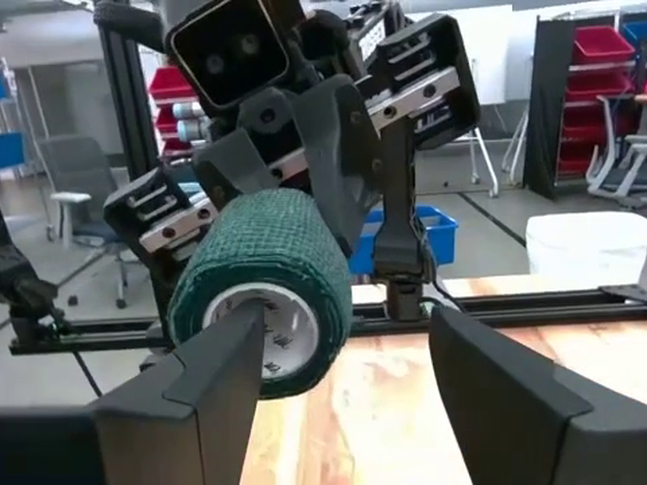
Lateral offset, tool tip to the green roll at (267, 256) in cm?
2.0 left
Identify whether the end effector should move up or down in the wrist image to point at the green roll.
up
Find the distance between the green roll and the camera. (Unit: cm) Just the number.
10.4
